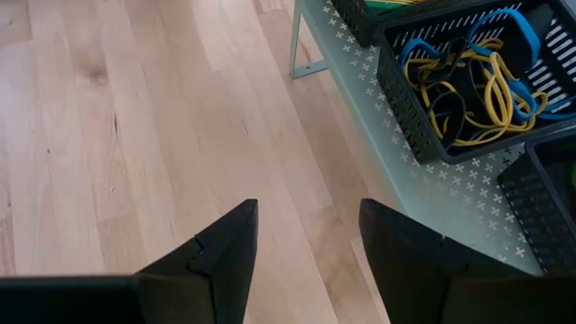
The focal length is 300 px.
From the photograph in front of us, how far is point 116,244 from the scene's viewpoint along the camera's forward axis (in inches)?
13.95

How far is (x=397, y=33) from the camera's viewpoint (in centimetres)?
23.1

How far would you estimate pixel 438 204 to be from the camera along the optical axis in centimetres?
23.2

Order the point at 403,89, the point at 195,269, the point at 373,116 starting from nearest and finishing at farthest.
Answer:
1. the point at 195,269
2. the point at 403,89
3. the point at 373,116

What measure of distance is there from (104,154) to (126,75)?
0.397ft

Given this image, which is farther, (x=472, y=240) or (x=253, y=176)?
(x=253, y=176)

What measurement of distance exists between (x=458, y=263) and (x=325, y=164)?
1.110 feet

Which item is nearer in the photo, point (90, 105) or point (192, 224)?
point (192, 224)

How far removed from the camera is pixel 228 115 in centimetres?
41.5

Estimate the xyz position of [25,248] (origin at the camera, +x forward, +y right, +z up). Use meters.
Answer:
(0.347, -0.306, -0.101)

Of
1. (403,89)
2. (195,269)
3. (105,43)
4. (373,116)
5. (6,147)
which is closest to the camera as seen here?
(195,269)

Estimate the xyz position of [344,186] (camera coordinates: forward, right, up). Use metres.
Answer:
(0.391, 0.073, -0.031)

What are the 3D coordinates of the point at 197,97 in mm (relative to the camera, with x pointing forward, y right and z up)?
(421, -127, 90)

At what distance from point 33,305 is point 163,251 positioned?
0.353m

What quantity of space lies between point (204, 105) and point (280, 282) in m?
0.251

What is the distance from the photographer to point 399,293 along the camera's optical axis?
0.079 metres

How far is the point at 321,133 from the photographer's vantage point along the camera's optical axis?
41.3 centimetres

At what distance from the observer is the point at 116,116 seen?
406 mm

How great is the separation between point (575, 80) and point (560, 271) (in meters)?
0.155

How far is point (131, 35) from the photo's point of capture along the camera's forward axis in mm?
449

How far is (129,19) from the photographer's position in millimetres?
459

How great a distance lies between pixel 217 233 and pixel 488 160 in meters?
0.247

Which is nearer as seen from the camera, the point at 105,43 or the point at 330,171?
the point at 330,171
